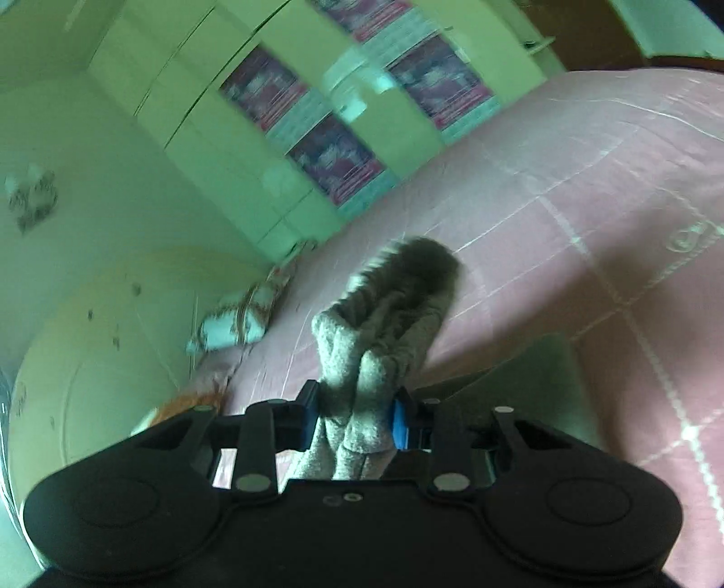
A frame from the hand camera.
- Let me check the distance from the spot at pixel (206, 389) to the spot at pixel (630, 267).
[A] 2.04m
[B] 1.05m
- B
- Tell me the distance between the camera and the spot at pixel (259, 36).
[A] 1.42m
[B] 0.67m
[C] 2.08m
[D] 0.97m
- A
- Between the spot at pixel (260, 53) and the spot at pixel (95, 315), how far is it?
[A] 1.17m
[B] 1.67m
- B
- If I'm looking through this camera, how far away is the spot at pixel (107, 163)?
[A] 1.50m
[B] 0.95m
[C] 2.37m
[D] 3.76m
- A
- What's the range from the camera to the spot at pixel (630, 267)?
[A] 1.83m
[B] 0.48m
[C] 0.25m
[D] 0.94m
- C
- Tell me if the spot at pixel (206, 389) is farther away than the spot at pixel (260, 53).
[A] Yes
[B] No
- B
